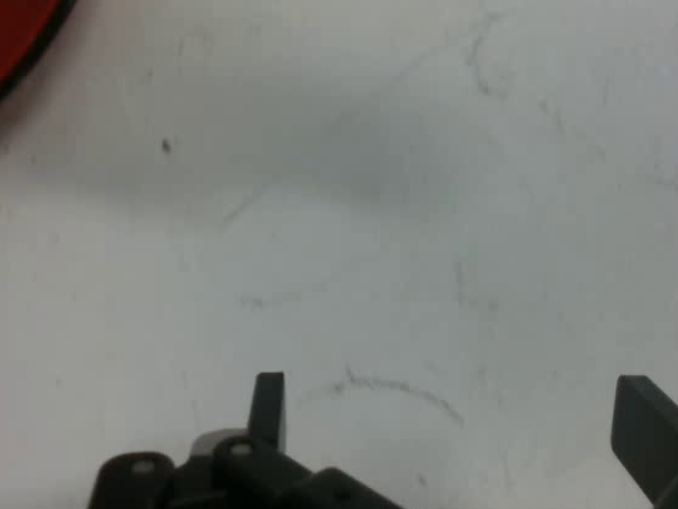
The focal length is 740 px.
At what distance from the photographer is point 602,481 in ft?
0.972

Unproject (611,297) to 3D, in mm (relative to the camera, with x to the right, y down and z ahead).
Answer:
(104, 16, 288)

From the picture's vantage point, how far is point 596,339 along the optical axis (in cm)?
28.9

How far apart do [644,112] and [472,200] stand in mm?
70

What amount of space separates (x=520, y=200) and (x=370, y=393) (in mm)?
93

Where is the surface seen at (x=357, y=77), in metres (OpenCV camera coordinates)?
(0.007, -0.065, 0.274)

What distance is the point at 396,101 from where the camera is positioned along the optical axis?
27.6cm

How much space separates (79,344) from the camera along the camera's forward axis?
281mm

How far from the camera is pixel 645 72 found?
278 millimetres

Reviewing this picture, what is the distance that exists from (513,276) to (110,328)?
0.506 ft

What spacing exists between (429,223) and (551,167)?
0.162 feet

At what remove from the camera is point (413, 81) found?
0.275 m

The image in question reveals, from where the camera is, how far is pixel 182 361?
0.283 meters

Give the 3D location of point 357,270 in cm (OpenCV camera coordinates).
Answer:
(0.7, 0.6, 28.3)

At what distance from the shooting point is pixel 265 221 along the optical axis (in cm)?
27.9

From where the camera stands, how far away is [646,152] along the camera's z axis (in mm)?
282

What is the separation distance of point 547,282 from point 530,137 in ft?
0.181

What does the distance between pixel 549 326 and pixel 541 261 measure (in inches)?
1.01
